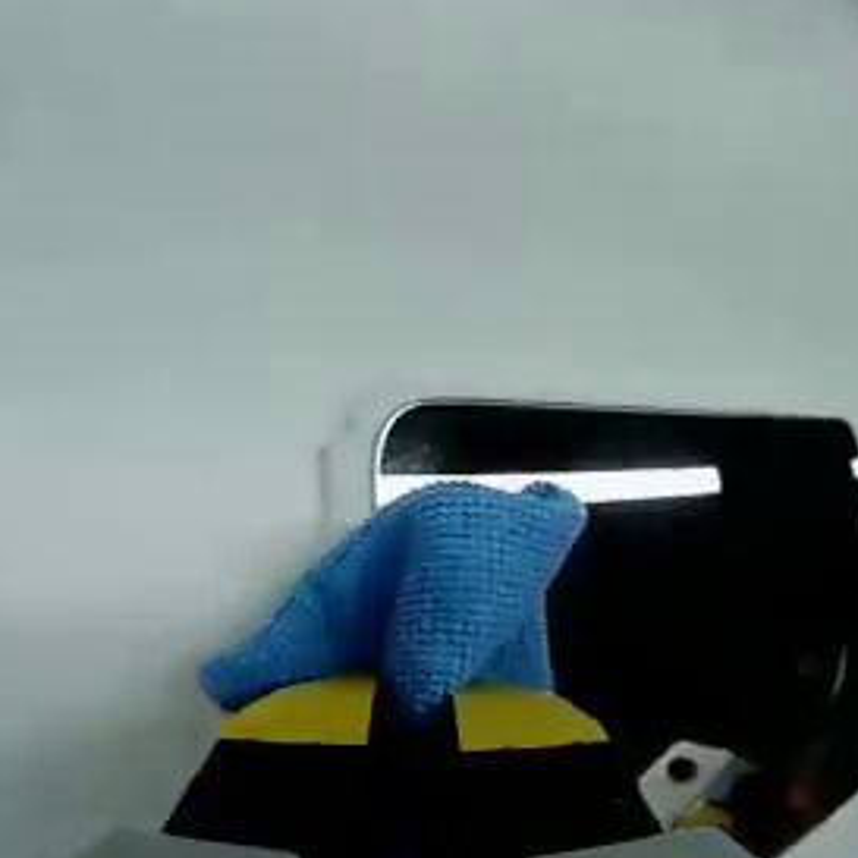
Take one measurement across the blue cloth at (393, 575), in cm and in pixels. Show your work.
Actual size ≈ 3.5 cm
Edge pixels: (389, 689), (396, 500)
Apparent size = √((396 - 389)² + (689 - 500)²) = 189 px
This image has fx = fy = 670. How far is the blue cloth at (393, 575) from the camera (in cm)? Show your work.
Distance from the camera = focal length · actual size / apparent size = 670 · 3.5 / 189 = 12.4 cm
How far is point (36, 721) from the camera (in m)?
0.106
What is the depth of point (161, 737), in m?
0.115
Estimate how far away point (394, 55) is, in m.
0.194
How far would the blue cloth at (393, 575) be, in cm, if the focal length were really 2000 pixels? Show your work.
Distance from the camera = focal length · actual size / apparent size = 2000 · 3.5 / 189 = 37.0 cm
